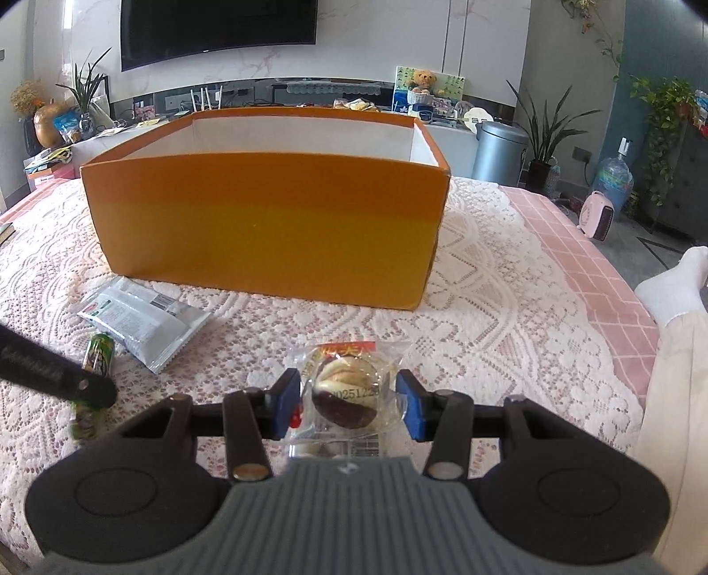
The spot at pixel (369,61) lies at roughly one hundred forty-six centimetres from the camera.
The distance between the camera and the wrapped pastry located at (348,394) comes out to thirteen centimetres.
The vector from the box located at (270,230) to the wrapped pastry located at (348,394) has a length of fourteen centimetres.
Between the spot at pixel (433,207) and the spot at pixel (107,427), the distance is twenty-five centimetres.
